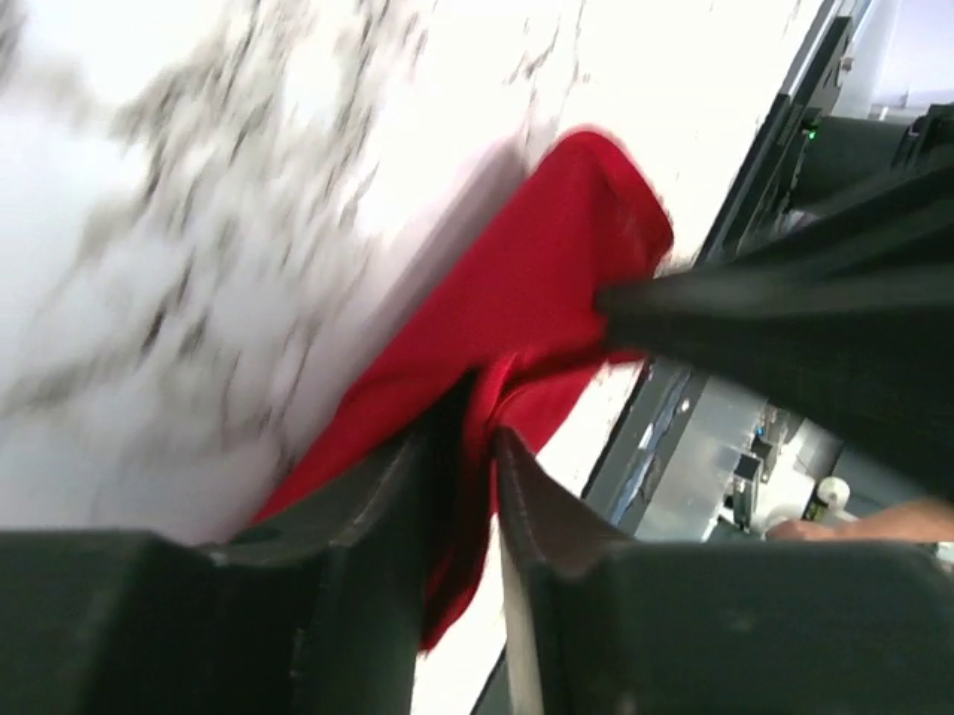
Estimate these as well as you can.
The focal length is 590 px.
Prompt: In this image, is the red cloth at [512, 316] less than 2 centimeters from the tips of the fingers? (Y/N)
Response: N.

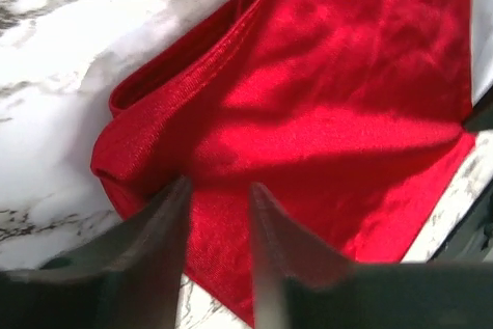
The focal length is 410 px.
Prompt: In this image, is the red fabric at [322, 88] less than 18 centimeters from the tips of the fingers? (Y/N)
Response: Y.

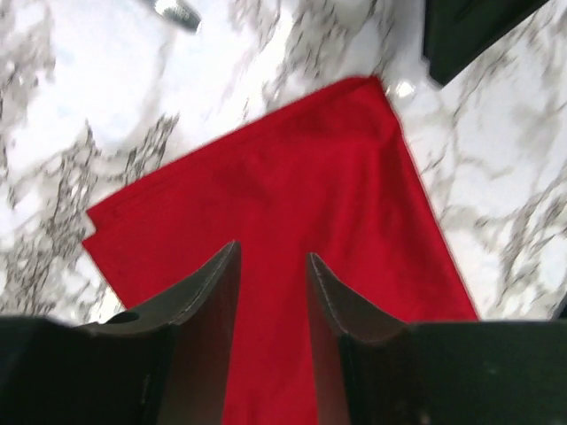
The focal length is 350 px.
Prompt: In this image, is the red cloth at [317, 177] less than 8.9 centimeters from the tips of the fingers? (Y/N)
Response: N.

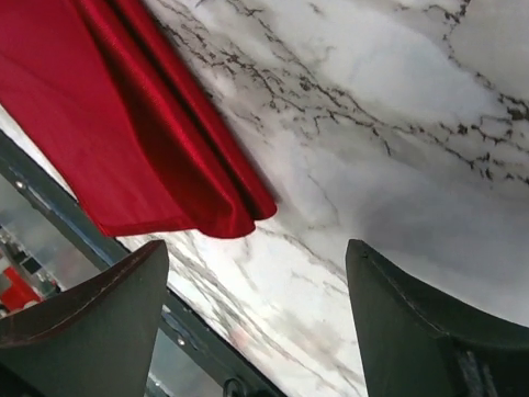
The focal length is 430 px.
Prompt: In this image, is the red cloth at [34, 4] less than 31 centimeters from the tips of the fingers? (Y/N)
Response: Y.

